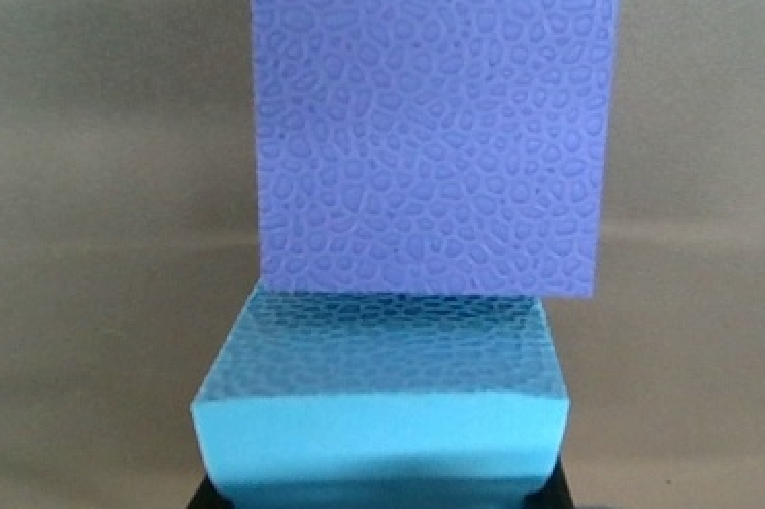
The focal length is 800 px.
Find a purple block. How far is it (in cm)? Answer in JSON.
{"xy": [431, 87], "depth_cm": 13.2}
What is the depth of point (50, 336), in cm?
21.4
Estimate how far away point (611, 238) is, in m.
0.206
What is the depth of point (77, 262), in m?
0.208
